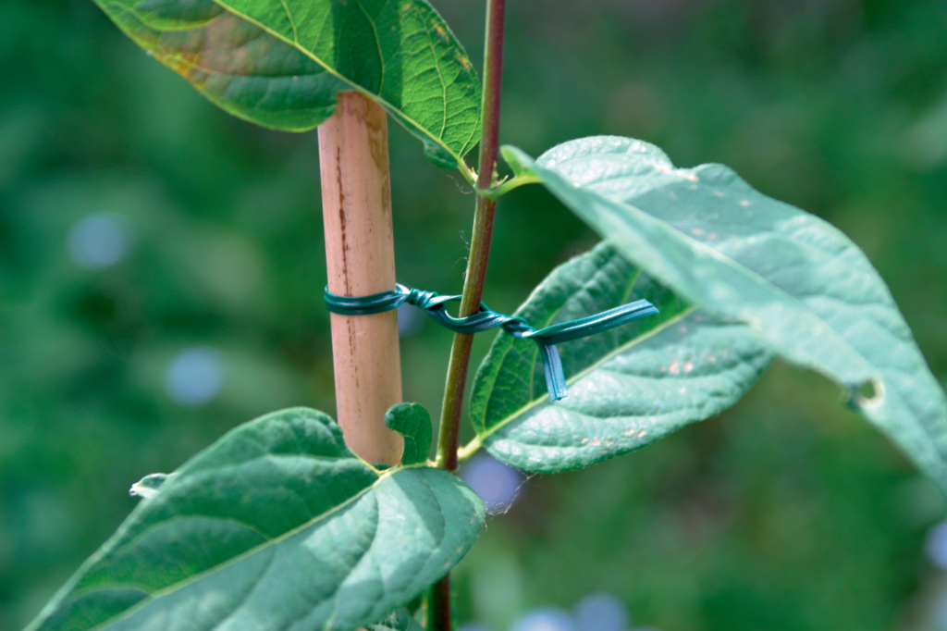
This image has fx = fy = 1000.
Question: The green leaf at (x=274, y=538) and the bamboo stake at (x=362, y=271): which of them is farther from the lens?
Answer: I'd go with the bamboo stake.

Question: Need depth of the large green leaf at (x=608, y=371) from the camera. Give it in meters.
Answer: Estimated at 0.179 meters.

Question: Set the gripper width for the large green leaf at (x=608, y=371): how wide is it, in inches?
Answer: 1.4 inches, roughly.

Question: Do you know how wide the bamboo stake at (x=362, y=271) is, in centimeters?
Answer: Roughly 1.0 centimeters.

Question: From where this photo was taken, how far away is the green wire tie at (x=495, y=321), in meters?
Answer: The depth is 0.162 meters.

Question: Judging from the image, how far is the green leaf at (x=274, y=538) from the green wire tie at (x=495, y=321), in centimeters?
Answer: About 4.9 centimeters apart.

